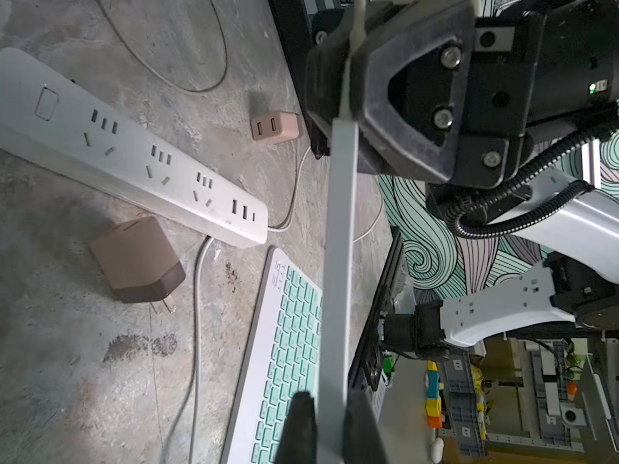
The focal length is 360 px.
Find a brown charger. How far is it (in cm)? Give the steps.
Position in the image: (132, 253)
Endpoints: (118, 225), (159, 299)
Size in pixels = √((159 - 118)² + (299 - 225)²) = 85 px
Real size ≈ 4.9 cm
Distance = focal length × real size / size in pixels = 360 × 4.9 / 85 = 20.8 cm
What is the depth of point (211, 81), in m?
0.34
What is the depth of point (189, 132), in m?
0.31
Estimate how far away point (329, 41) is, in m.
0.12
